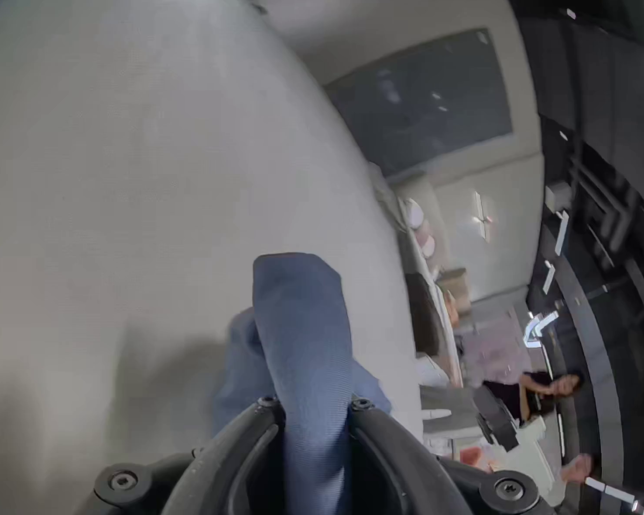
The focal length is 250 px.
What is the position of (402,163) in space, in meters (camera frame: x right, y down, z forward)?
(1.020, -1.229, 2.959)

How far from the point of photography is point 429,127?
2554 mm

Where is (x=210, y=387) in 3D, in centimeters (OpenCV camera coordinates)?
(-10.0, 11.3, 18.4)

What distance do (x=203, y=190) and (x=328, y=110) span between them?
1.07m

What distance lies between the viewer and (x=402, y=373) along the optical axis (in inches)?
28.10

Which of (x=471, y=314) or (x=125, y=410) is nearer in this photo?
(x=125, y=410)

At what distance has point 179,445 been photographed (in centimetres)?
13.5

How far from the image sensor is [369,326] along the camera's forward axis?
576 mm

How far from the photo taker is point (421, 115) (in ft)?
8.07

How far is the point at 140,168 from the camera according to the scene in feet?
0.64

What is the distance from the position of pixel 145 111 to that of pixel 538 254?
5.91 m

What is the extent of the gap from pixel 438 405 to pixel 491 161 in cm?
307.1

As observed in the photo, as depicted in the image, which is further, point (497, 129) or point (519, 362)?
point (519, 362)

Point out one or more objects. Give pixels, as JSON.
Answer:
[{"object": "blue cloth", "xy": [302, 359]}]

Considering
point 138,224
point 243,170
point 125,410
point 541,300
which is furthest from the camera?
point 541,300

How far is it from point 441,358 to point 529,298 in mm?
4565

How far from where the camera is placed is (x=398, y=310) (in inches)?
35.74

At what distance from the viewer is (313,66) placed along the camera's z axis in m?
2.13
